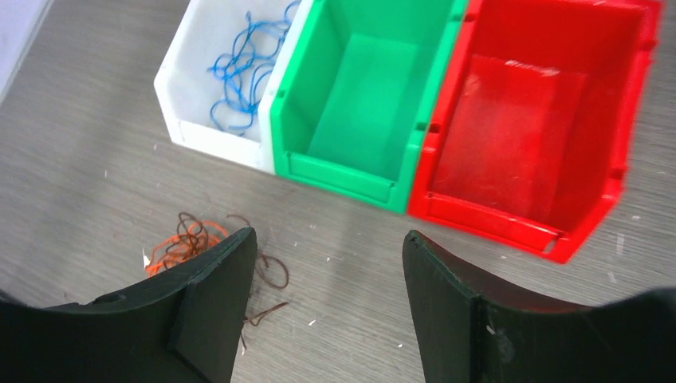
How far does the TCP still need to travel forward to reach the level of the red bin at column 520, row 177?
=> About 11.6 cm along the axis.
Estimate how far from the lens the white bin at column 189, row 88 is.
=> About 33.3 cm.
Lateral offset, tool tip to the white bin at column 189, row 88?
=> Best guess: 13.7 cm to the left.
Relative to the TCP, is the red bin at column 520, row 177 off to the right?
=> yep
